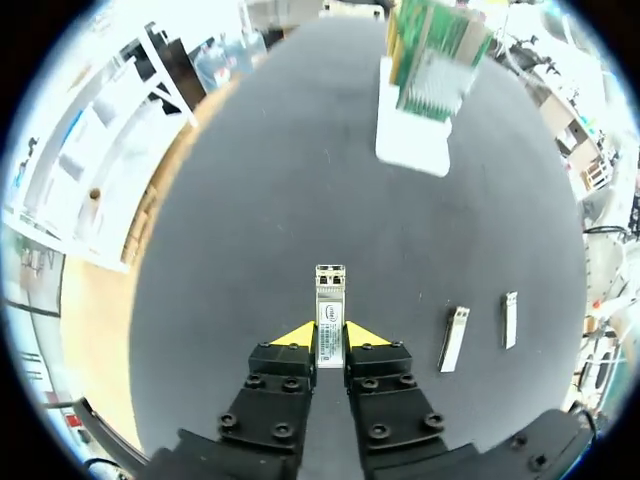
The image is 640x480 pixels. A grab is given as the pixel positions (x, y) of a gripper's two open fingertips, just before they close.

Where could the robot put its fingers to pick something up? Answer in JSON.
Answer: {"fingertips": [[434, 339], [466, 339]]}

